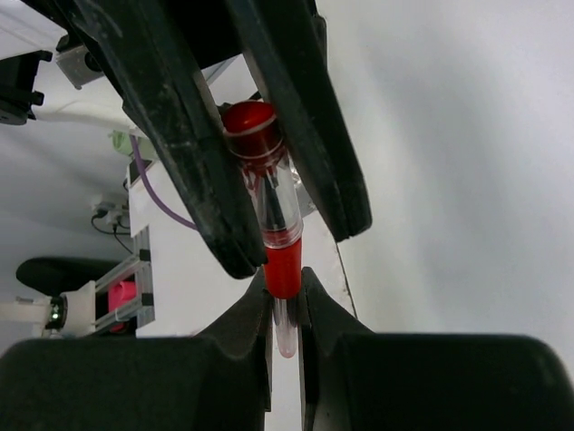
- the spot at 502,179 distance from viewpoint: 38 centimetres
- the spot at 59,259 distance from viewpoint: 165 centimetres
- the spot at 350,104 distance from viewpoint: 53 centimetres
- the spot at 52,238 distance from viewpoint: 146 centimetres
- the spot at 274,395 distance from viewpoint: 53 centimetres
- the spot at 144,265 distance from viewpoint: 87 centimetres
